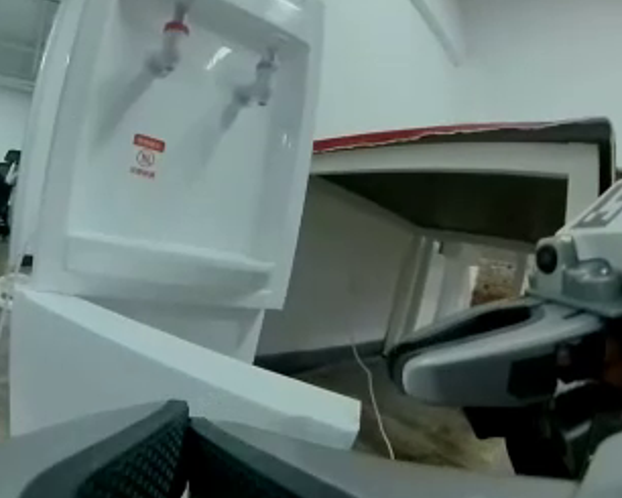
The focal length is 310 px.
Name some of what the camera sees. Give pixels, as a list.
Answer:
- tall white water dispenser (171, 129)

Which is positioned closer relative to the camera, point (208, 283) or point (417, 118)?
point (208, 283)

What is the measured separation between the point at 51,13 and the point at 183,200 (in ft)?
13.69

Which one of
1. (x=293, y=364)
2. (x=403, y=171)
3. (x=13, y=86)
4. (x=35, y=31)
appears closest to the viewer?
(x=403, y=171)

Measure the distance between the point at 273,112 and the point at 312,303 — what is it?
36.24 inches

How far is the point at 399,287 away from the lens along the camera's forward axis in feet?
6.03

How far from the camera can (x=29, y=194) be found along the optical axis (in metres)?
1.65

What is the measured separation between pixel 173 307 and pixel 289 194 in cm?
19.6

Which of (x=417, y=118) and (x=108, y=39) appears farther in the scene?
(x=417, y=118)

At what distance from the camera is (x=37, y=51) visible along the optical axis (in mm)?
2841

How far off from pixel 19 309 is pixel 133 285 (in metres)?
0.11

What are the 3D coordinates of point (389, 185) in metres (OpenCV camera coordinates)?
(0.213, -0.167, 0.873)

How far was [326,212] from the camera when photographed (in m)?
1.19

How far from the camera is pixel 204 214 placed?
335 mm

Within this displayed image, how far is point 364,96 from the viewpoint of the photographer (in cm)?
132.1

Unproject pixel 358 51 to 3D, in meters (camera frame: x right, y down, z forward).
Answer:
(0.251, -0.828, 1.276)

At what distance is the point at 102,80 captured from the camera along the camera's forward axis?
235 millimetres

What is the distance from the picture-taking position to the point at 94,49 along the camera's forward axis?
208 mm
